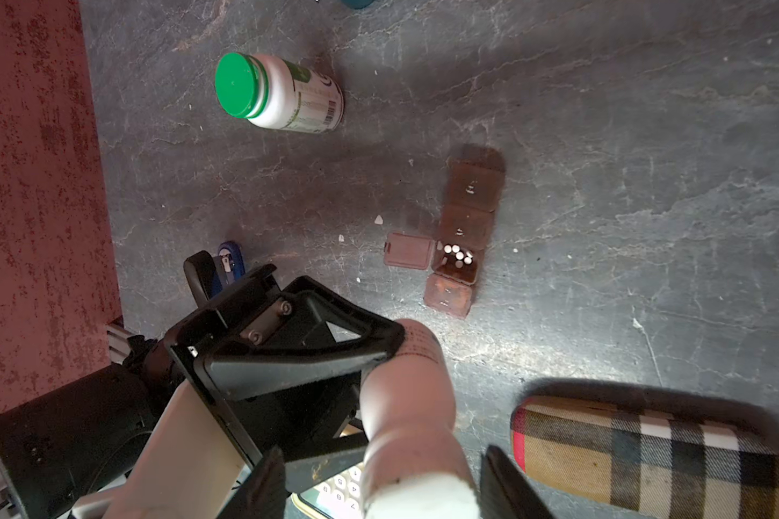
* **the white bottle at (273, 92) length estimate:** 4.3 inches
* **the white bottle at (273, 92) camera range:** 10.6 inches
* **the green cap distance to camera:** 10.1 inches
